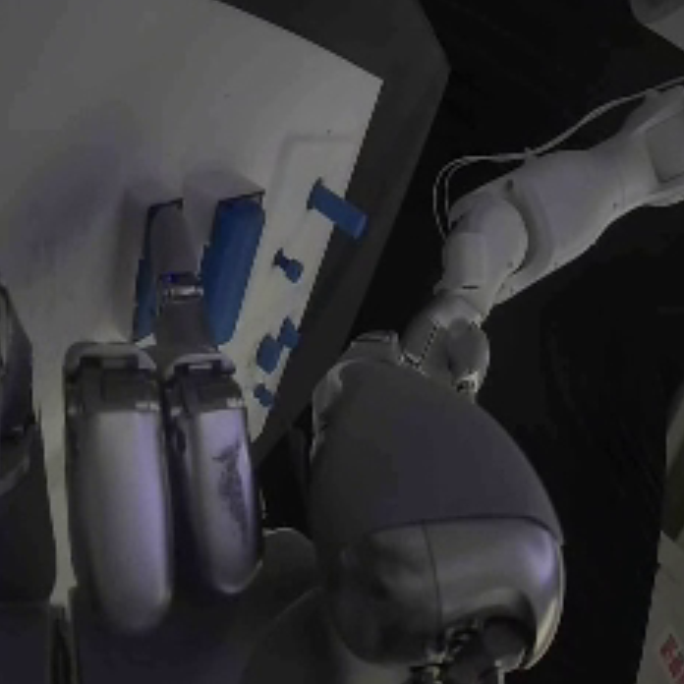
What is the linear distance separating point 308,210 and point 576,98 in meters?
1.334

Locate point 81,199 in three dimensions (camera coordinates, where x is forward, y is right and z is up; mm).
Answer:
(112, -88, 39)

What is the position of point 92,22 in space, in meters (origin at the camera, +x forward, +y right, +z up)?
(0.085, -0.071, 0.076)

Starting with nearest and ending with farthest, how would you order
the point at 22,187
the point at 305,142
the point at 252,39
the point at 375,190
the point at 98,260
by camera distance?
1. the point at 22,187
2. the point at 98,260
3. the point at 252,39
4. the point at 305,142
5. the point at 375,190

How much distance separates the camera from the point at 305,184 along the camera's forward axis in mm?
273

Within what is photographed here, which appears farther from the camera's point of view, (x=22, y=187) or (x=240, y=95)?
(x=240, y=95)

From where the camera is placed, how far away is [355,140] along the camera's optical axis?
0.341m

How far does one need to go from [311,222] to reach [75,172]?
0.225 meters

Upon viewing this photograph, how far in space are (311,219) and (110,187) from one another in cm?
20.3

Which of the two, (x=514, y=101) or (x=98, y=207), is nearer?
(x=98, y=207)

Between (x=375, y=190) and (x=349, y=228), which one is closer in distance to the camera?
(x=349, y=228)

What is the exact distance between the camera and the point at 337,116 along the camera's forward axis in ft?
0.923

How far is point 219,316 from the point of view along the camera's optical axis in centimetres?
18.9

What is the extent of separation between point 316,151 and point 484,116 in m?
1.208

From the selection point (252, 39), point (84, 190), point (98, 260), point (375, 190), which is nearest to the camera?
point (84, 190)

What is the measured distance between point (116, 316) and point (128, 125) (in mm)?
71

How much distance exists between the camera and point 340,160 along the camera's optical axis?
1.065 ft

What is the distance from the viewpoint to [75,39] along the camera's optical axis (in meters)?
0.083

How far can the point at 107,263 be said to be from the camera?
13.8cm

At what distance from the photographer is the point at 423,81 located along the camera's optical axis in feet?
1.630

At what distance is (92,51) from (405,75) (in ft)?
1.268

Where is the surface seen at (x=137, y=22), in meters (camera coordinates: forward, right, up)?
(0.099, -0.064, 0.083)

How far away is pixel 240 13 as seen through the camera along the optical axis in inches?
5.56
